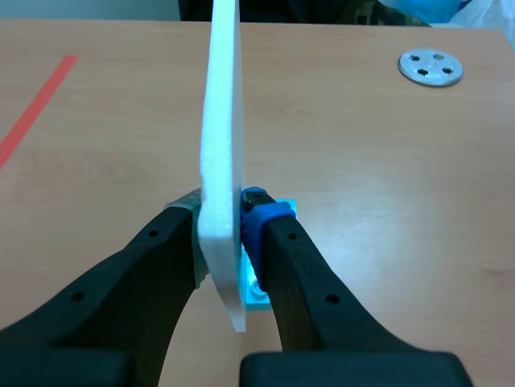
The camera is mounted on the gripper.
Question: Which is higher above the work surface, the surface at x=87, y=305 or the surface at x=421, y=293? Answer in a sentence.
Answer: The one that's higher is the surface at x=87, y=305.

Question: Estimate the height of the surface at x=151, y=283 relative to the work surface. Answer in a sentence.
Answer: The surface at x=151, y=283 is 16.7 cm above the work surface.

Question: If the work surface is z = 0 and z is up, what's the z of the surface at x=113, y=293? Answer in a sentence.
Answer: Relative to the work surface, the height of the surface at x=113, y=293 is 18.1 cm.

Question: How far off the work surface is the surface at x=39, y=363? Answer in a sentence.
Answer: The surface at x=39, y=363 is 19.6 cm above the work surface.

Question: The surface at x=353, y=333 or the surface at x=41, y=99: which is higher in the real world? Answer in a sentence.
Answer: The one that's higher is the surface at x=353, y=333.

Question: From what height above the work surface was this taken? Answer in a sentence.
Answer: The camera is 24.7 cm above the work surface.

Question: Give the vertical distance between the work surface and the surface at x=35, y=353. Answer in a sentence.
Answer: Measured up from the work surface, the surface at x=35, y=353 is at 19.5 cm.

